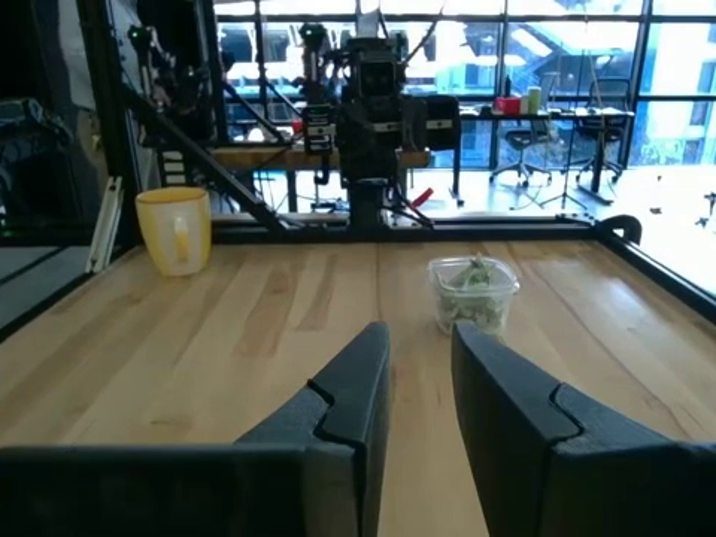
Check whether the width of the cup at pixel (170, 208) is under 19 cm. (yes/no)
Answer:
Yes
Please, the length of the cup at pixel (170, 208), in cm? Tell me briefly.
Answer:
It comes to about 11.6 cm.
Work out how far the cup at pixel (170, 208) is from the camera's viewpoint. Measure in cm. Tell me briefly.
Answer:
About 58.3 cm from the camera.
